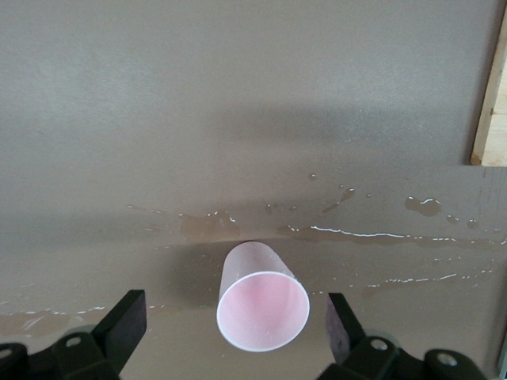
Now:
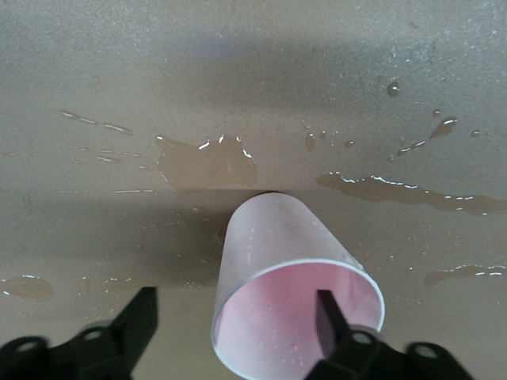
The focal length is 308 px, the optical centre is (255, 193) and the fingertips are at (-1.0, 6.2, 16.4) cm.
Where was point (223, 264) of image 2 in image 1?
[221, 284]
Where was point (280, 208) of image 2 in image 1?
[252, 249]
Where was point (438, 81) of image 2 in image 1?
[337, 169]
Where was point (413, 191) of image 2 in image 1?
[339, 233]
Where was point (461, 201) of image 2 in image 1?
[372, 237]
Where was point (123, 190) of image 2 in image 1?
[159, 247]
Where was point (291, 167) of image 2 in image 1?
[259, 225]
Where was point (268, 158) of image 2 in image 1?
[245, 221]
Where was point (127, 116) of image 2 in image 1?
[162, 205]
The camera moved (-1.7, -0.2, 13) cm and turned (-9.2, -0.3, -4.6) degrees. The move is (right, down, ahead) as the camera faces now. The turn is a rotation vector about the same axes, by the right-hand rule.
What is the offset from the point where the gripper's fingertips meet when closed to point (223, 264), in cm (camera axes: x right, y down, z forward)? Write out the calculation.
In image 1: (221, 284)
Lens distortion: small
Corrected for the turn = (221, 284) rotated by (9.2, 0.3, 4.6) degrees = (219, 229)
Parallax in y = 229 − 264 = -35 px
Pixels from centre = 229 − 193 = 36 px
Depth = (focal length × move down − pixels from centre × move ahead) / parallax = (308 × (-0.2) − 36 × 13) / (-35) = (-61.6 − 468) / (-35) = -529.6 / (-35) = 15.1 cm
Right of the camera = (x − centre x) × depth / focal length = (223 − 255) × 15.1 / 308 = -1.6 cm
Down from the camera = (y − centre y) × depth / focal length = (264 − 193) × 15.1 / 308 = 3.5 cm
Offset = (right, down, depth) − fingertips = (-1.6, 3.5, 15.1) − (-1.0, 6.2, 16.4) = (-0.6, -2.7, -1.3) cm
If I closed now, would that point be between the fingertips? no
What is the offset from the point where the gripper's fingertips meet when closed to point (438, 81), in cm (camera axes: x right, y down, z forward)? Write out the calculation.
In image 1: (337, 169)
Lens distortion: small
Corrected for the turn = (337, 169) rotated by (9.2, 0.3, 4.6) degrees = (344, 125)
Parallax in x = 344 − 438 = -94 px
Pixels from centre = 344 − 255 = 89 px
Depth = (focal length × move right − pixels from centre × move ahead) / parallax = (308 × (-1.7) − 89 × 13) / (-94) = (-523.6 − 1157) / (-94) = -1680.6 / (-94) = 17.9 cm
Right of the camera = (x − centre x) × depth / focal length = (438 − 255) × 17.9 / 308 = 10.6 cm
Down from the camera = (y − centre y) × depth / focal length = (81 − 193) × 17.9 / 308 = -6.5 cm
Offset = (right, down, depth) − fingertips = (10.6, -6.5, 17.9) − (-1.0, 6.2, 16.4) = (11.6, -12.7, 1.5) cm
If I closed now, would that point be between the fingertips? no
